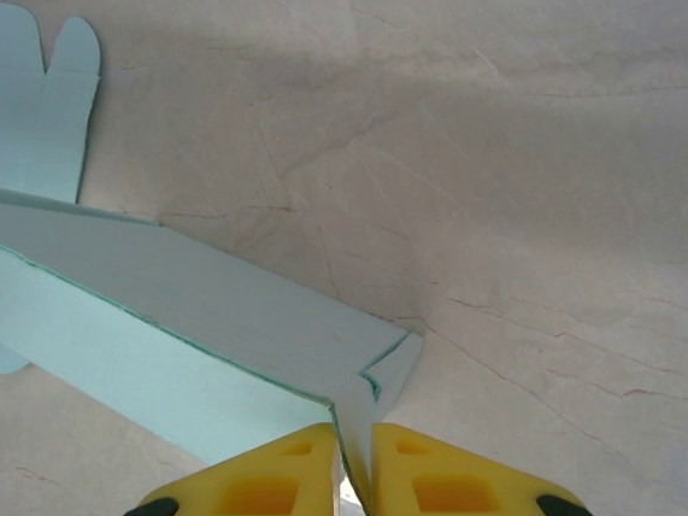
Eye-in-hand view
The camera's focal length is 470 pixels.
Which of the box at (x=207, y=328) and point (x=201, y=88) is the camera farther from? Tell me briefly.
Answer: Looks like point (x=201, y=88).
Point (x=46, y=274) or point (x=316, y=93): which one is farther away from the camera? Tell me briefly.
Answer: The more distant is point (x=316, y=93).
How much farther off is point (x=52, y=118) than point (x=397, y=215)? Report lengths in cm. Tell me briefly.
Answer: Estimated 5 cm.
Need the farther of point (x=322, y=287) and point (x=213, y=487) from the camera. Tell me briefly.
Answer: My answer is point (x=322, y=287).
